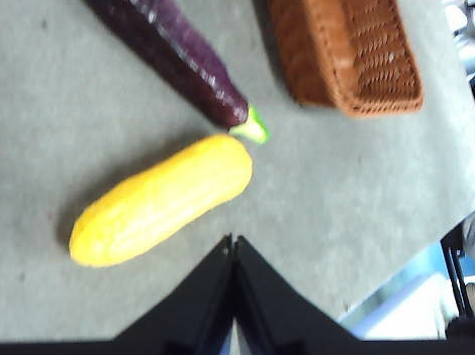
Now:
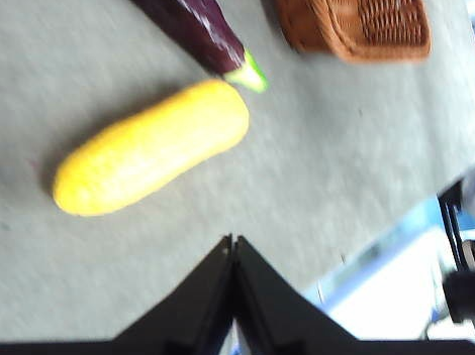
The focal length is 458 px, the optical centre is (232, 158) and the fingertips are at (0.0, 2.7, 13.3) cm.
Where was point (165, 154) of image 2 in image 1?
[174, 206]
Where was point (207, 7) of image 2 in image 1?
[213, 66]
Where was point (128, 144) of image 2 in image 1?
[140, 197]
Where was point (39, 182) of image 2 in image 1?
[56, 234]
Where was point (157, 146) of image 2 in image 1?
[166, 199]
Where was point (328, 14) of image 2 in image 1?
[332, 72]
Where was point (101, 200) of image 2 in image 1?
[113, 251]
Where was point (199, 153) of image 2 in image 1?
[205, 204]
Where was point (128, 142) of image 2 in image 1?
[140, 195]
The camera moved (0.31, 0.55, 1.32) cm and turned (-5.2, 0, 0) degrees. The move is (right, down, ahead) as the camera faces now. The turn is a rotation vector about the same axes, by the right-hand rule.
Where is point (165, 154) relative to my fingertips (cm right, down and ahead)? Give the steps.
Same point in image 1: (174, 206)
Lens distortion: small
Without the rotation = (174, 206) rotated by (5.2, 0, 0) degrees = (174, 164)
Parallax in y = 164 − 154 = 10 px
Pixels from centre = 164 − 158 = 6 px
Depth = (focal length × move down − pixels from centre × move ahead) / parallax = (458 × 0.55 − 6 × 1.32) / 10 = (251.9 − 7.92) / 10 = 243.98 / 10 = 24.4 cm
Right of the camera = (x − centre x) × depth / focal length = (165 − 232) × 24.4 / 458 = -3.6 cm
Down from the camera = (y − centre y) × depth / focal length = (154 − 158) × 24.4 / 458 = -0.2 cm
Offset = (right, down, depth) − fingertips = (-3.6, -0.2, 24.4) − (0.0, 2.7, 13.3) = (-3.6, -2.9, 11.1) cm
If I closed now, would that point be between the fingertips? no
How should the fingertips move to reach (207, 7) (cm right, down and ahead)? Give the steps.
Same point in image 1: (213, 66)
Lens distortion: small
Without the rotation = (213, 66) rotated by (5.2, 0, 0) degrees = (213, 22)
Parallax in y = 22 − 7 = 15 px
Pixels from centre = 22 − 158 = -136 px
Depth = (focal length × move down − pixels from centre × move ahead) / parallax = (458 × 0.55 − (-136) × 1.32) / 15 = (251.9 − (-179.52)) / 15 = 431.42 / 15 = 28.8 cm
Right of the camera = (x − centre x) × depth / focal length = (207 − 232) × 28.8 / 458 = -1.6 cm
Down from the camera = (y − centre y) × depth / focal length = (7 − 158) × 28.8 / 458 = -9.5 cm
Offset = (right, down, depth) − fingertips = (-1.6, -9.5, 28.8) − (0.0, 2.7, 13.3) = (-1.6, -12.2, 15.5) cm
If I closed now, would that point be between the fingertips? no
